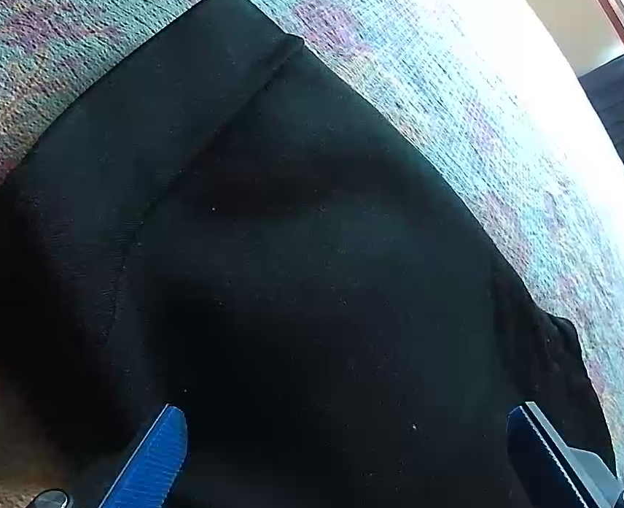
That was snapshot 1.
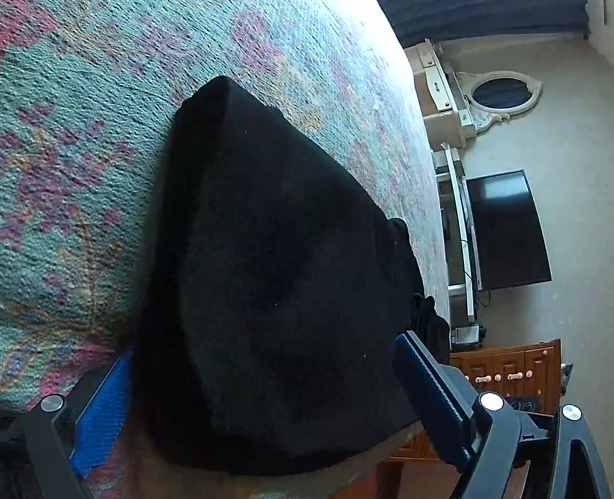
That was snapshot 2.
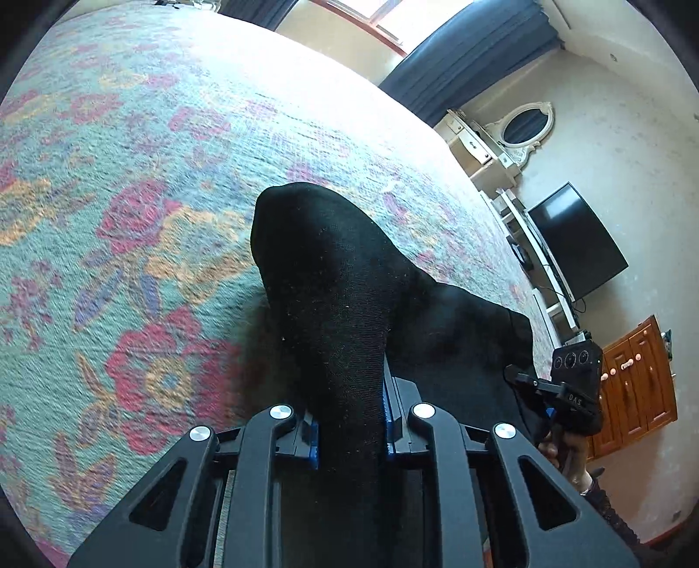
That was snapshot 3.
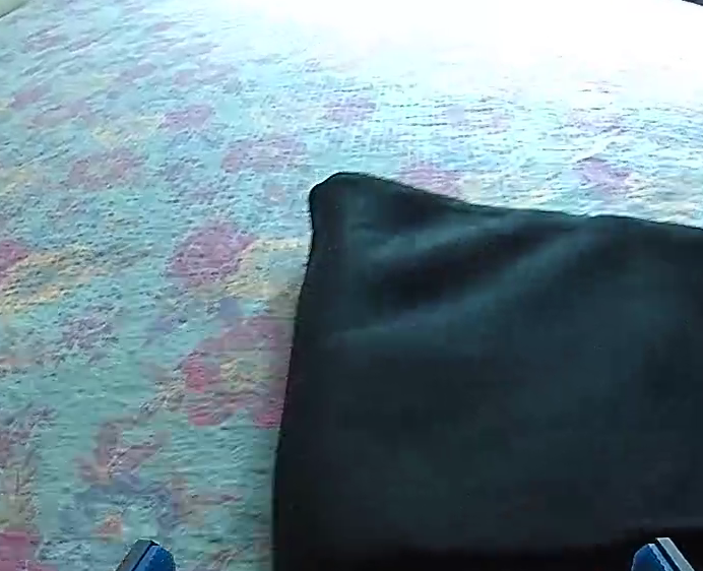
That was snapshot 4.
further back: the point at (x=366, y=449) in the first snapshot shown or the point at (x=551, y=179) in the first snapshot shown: the point at (x=551, y=179) in the first snapshot shown
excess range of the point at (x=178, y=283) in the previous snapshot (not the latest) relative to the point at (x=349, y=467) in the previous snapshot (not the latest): 5.2 cm
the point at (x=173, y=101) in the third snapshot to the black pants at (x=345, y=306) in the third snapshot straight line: 31.1 cm
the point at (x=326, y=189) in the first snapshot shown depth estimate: 16.3 cm
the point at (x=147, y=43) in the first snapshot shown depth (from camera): 13.0 cm
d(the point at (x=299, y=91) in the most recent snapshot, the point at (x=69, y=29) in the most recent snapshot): 68.6 cm
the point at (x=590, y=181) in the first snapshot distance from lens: 73.0 cm
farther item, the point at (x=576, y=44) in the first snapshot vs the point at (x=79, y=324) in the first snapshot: the point at (x=576, y=44) in the first snapshot
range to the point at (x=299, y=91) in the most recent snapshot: 66.0 cm
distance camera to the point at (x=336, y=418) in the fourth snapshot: 24.0 cm
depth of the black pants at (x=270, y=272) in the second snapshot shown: 13.7 cm
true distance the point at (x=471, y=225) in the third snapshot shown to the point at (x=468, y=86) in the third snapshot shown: 295.1 cm
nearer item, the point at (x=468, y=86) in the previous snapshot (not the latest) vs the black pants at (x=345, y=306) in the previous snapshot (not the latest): the black pants at (x=345, y=306) in the previous snapshot (not the latest)
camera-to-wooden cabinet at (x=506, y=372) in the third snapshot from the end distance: 145.5 cm
